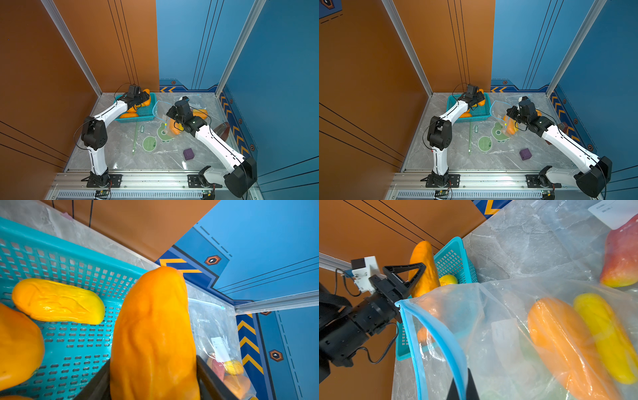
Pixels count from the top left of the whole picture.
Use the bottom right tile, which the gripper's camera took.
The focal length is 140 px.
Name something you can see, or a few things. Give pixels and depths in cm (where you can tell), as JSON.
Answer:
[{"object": "orange mango", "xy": [570, 353], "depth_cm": 20.7}, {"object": "red-yellow fruit", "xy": [632, 247]}]

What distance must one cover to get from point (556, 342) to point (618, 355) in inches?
2.91

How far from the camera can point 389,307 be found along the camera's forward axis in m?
0.236

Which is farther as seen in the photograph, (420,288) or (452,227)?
(452,227)

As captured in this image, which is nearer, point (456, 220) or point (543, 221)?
point (543, 221)

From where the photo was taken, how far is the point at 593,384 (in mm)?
194

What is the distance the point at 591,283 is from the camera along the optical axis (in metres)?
0.281

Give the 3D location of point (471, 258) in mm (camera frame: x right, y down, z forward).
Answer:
(-28, -138, 490)

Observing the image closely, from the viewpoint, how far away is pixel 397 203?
1.325ft

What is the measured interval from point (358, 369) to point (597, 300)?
0.816m

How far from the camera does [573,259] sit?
1.020 ft

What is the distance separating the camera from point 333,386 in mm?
482

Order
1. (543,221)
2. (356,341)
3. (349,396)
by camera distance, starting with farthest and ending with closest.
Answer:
1. (349,396)
2. (543,221)
3. (356,341)

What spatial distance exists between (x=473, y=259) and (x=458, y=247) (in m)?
0.087

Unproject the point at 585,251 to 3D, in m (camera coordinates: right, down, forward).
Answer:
(0.212, -0.090, 0.302)

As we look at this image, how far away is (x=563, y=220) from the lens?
1.115 feet

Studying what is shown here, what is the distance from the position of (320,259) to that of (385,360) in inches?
19.83

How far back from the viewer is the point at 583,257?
30.3 cm
